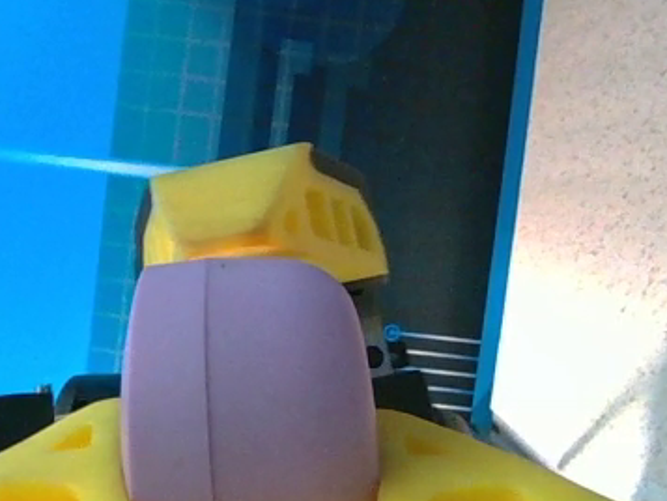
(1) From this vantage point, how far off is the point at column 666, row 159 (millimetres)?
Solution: Approx. 495 millimetres.
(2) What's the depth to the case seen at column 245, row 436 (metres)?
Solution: Approx. 0.069 metres.
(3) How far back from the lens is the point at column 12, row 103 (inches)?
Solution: Approx. 28.1 inches.
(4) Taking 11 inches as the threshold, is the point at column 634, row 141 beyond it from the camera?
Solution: Yes.
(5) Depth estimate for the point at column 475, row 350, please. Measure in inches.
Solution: Approx. 32.0 inches.
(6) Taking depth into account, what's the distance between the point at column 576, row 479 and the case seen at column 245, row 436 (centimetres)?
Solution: Approx. 55.8 centimetres.
